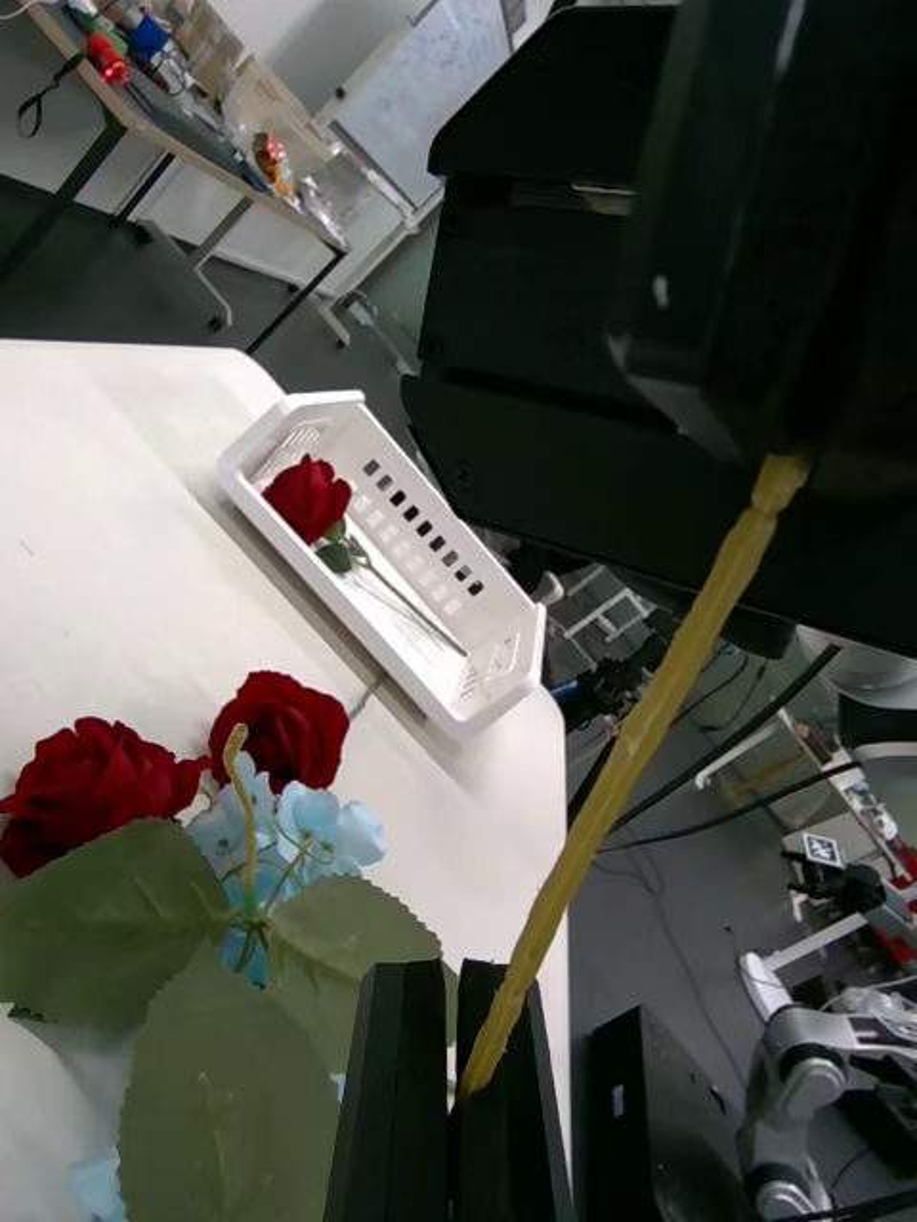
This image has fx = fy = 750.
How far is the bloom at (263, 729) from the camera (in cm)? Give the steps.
Actual size: about 8.3 cm
Opposite edges: (216, 722), (342, 743)
Size in pixels = sqrt((342 - 216)^2 + (743 - 722)^2) = 128 px
Distance from the camera = focal length * actual size / size in pixels = 750 * 8.3 / 128 = 48.6 cm
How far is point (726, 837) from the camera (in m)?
4.808
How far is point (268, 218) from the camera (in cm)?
371.8
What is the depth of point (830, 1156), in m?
2.228
